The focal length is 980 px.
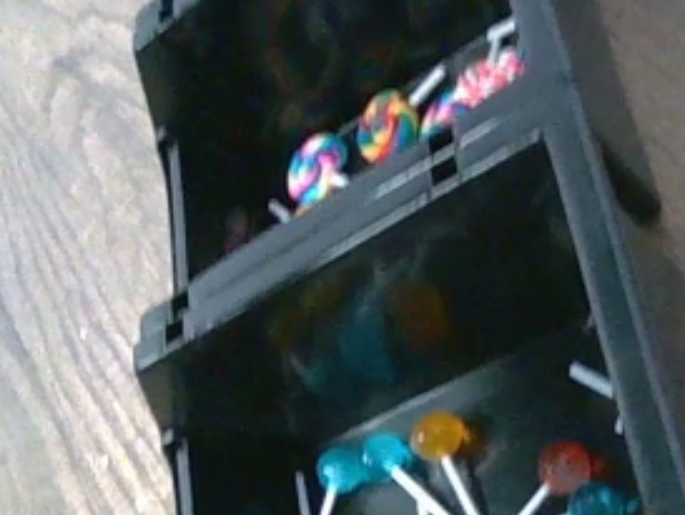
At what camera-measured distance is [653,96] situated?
29.6 cm

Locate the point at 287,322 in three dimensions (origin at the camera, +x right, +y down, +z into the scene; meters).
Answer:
(-0.014, 0.018, 0.264)

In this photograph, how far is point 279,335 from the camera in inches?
10.56

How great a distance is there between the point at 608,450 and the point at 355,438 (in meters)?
0.09

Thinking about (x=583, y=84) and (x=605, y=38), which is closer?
(x=583, y=84)

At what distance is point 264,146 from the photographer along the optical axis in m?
0.39

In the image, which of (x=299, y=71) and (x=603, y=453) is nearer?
(x=603, y=453)

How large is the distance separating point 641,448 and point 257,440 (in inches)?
6.55

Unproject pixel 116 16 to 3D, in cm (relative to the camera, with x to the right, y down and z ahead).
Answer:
(-11.4, -12.3, 55.1)

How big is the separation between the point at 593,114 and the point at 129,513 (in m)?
0.26

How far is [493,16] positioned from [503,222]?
0.447 ft

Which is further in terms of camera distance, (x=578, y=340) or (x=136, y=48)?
(x=136, y=48)

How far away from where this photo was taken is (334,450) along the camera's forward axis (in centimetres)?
30.6

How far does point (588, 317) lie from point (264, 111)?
15.9 cm

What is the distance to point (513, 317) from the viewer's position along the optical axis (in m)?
0.27

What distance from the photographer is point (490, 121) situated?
223 millimetres

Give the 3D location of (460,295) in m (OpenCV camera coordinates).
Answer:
(0.032, 0.010, 0.261)

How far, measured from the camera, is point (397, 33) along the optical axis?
1.169ft

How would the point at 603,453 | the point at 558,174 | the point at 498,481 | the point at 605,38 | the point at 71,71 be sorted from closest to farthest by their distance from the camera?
the point at 558,174
the point at 603,453
the point at 498,481
the point at 605,38
the point at 71,71

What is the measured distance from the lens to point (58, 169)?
0.53 meters

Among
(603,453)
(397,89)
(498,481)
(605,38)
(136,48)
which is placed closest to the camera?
(603,453)

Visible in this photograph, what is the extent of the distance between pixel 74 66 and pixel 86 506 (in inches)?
10.01

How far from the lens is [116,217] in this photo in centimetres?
47.4
